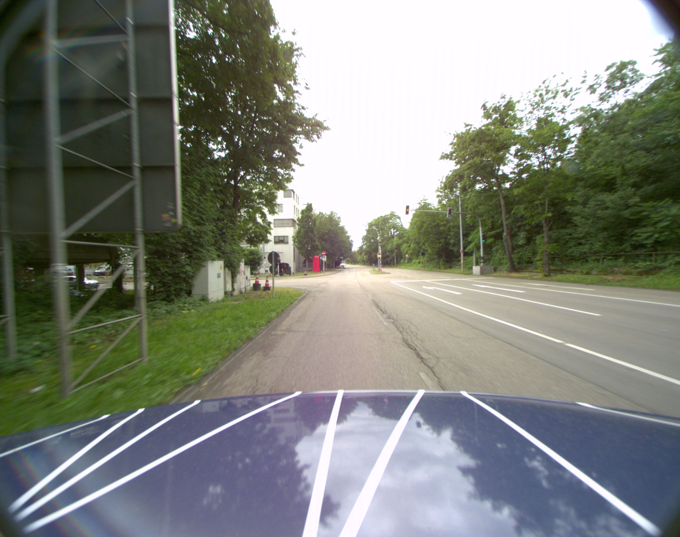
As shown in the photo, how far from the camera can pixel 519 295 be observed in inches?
428

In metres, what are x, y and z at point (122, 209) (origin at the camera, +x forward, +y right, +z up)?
(3.48, -3.20, 0.91)

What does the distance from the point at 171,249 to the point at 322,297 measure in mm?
7490

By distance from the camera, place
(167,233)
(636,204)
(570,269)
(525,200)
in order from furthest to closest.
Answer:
(525,200)
(570,269)
(636,204)
(167,233)

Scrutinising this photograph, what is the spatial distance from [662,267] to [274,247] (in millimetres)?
54174

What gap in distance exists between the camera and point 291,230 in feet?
181

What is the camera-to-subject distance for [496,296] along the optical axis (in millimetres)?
10677

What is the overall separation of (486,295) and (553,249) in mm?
10429

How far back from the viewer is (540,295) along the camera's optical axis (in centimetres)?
1073

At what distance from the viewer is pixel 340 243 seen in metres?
54.0

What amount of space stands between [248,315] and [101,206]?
4233mm

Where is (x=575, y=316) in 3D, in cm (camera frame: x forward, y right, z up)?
(671, 657, -128)

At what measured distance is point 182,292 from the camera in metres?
8.49

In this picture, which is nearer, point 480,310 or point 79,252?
point 480,310

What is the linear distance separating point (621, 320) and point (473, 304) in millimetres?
3768

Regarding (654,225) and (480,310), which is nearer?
(480,310)

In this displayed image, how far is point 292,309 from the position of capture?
368 inches

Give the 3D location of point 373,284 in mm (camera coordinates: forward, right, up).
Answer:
(19947, 2694, -1120)

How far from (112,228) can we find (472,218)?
101ft

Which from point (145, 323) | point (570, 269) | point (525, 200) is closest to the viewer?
point (145, 323)

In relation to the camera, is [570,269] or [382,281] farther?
[382,281]

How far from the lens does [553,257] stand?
18531 millimetres

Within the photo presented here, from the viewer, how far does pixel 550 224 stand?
67.8ft
